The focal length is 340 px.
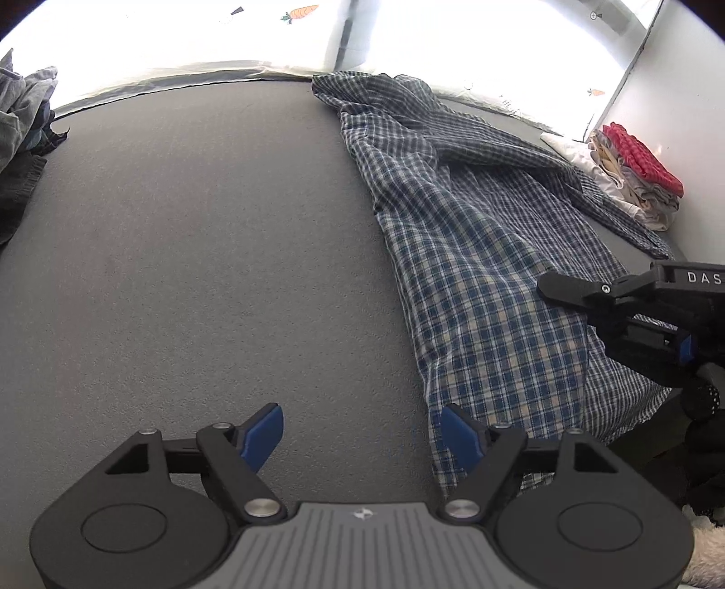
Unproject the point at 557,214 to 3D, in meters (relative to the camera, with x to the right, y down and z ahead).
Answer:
(0.274, -0.162, 0.396)

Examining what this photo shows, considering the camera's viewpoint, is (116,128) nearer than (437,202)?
No

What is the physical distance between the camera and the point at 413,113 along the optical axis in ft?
1.574

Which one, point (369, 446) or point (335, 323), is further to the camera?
point (335, 323)

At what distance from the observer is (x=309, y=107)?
1.582 feet

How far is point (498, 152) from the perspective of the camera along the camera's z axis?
1.333ft

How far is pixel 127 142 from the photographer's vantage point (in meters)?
0.360

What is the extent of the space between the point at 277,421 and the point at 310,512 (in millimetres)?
76

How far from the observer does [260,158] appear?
37.1 centimetres

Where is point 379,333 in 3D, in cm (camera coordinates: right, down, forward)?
(1.5, 0.2, 26.6)

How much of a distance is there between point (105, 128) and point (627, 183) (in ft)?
3.558

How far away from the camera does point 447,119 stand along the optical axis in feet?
1.633

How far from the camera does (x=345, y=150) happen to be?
1.353 ft

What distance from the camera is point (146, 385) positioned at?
20.4 centimetres

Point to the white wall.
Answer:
(693,113)

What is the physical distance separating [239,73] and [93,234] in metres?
0.477

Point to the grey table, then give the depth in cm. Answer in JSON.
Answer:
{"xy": [181, 272], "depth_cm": 26.0}

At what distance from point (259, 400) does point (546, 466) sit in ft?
0.594
